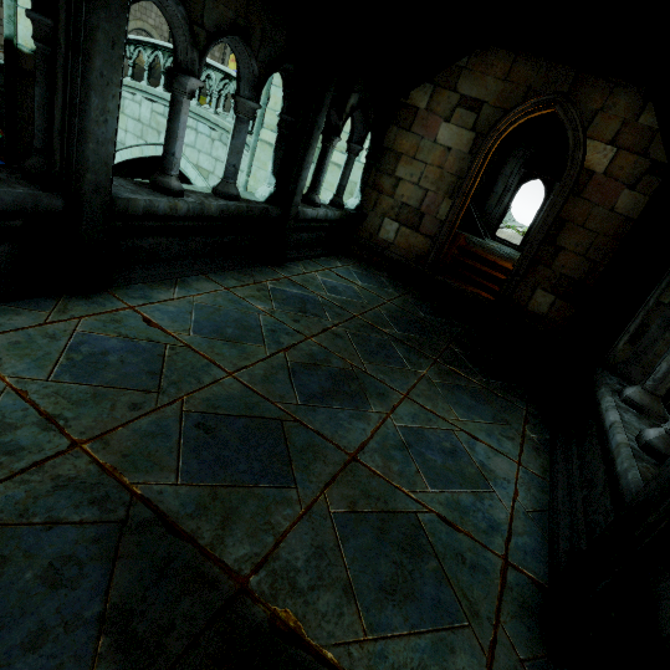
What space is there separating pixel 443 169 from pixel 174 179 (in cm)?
567

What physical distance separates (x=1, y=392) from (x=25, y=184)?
184 cm

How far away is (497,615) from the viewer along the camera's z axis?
2.48m

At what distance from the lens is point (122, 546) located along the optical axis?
2.17 metres

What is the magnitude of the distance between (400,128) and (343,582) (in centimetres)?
858

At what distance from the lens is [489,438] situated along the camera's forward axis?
429 cm

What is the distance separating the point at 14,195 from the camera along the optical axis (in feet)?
10.8

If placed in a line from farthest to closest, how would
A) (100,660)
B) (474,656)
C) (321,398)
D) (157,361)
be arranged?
(321,398) → (157,361) → (474,656) → (100,660)

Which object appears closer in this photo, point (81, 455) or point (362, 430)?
point (81, 455)

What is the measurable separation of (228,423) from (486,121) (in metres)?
7.63

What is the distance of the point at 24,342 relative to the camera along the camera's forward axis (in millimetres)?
3277

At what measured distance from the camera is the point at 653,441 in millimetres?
2966

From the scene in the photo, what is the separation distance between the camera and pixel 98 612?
1896mm

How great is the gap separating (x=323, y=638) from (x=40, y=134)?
4.31 meters

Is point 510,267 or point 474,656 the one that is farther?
point 510,267

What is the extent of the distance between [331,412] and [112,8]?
12.1 ft

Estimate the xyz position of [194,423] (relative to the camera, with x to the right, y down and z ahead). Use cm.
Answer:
(-106, 67, 310)

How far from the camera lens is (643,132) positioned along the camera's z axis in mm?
6532

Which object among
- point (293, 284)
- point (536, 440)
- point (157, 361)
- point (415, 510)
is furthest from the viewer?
point (293, 284)

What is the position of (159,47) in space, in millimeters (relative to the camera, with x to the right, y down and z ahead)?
(-4887, -8061, 11477)

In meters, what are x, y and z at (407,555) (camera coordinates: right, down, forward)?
(0.49, 1.49, 2.67)

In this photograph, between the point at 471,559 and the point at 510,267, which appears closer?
the point at 471,559

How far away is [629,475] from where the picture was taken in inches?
105
